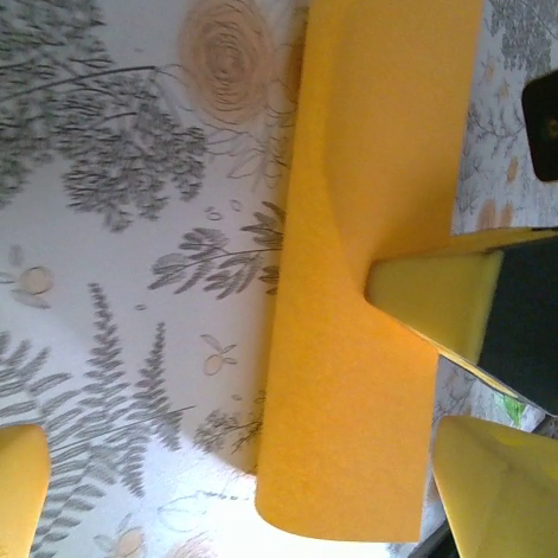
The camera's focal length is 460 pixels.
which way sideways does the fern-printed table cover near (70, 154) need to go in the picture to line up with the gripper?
Right.
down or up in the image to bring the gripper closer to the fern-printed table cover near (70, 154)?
Up.
